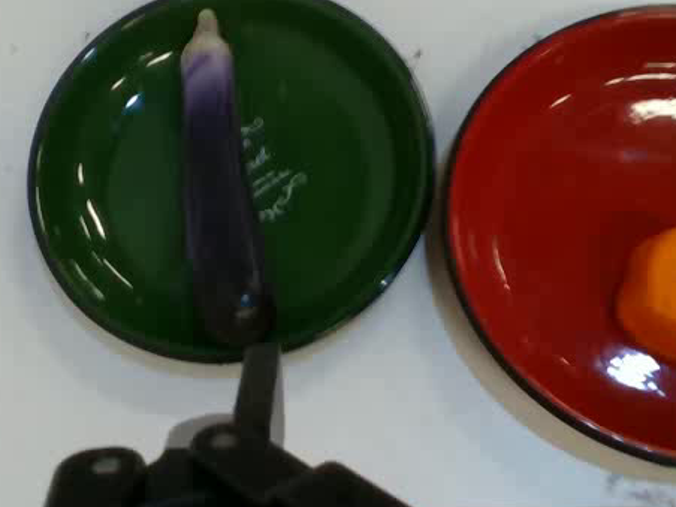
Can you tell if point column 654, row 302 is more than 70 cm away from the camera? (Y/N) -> N
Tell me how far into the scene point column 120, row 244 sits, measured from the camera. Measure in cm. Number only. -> 50
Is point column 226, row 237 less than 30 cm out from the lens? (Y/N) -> N
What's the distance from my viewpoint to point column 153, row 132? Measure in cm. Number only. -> 52
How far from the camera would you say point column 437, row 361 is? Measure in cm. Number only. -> 48
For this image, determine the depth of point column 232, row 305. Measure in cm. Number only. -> 45
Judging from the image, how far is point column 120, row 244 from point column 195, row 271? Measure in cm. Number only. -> 7
